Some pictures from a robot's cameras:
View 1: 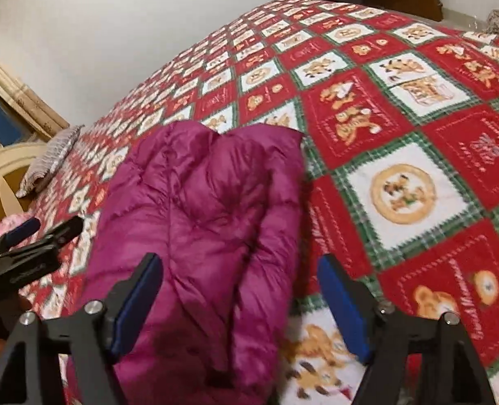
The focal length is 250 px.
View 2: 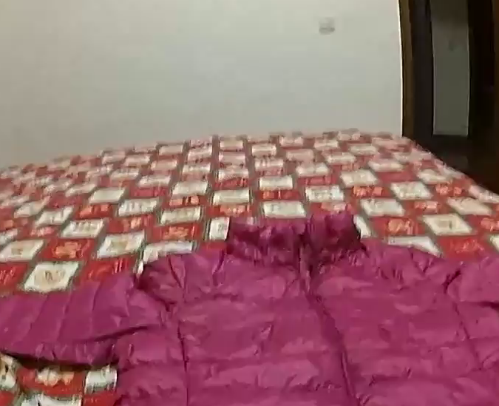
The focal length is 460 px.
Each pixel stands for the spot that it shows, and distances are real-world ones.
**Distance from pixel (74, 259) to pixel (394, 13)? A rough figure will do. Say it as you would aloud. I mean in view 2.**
two thousand two hundred seventy-two millimetres

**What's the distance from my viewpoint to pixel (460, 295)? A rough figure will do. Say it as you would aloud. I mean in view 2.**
five hundred five millimetres

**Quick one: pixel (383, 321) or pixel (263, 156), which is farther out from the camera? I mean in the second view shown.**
pixel (263, 156)

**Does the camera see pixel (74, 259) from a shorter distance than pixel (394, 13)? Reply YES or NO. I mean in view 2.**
YES

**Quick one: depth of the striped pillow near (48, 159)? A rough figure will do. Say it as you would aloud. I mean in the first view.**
one thousand one hundred forty-eight millimetres

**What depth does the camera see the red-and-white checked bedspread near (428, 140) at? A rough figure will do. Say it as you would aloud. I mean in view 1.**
one hundred sixty-eight millimetres

